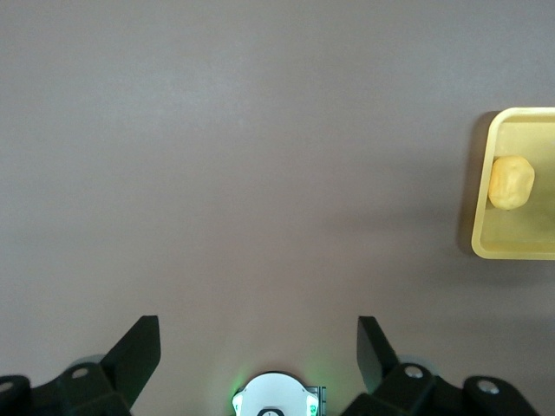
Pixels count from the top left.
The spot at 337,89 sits 56.8 cm from the camera.
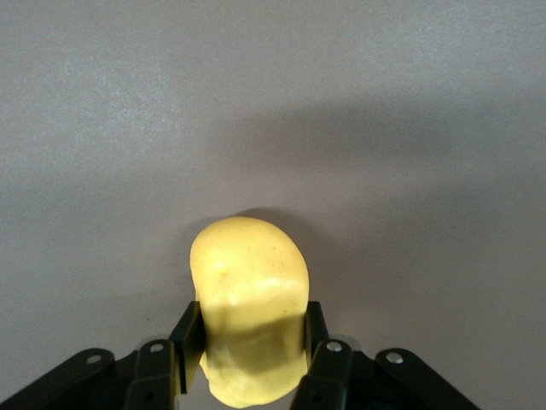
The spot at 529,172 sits 17.1 cm from the camera.
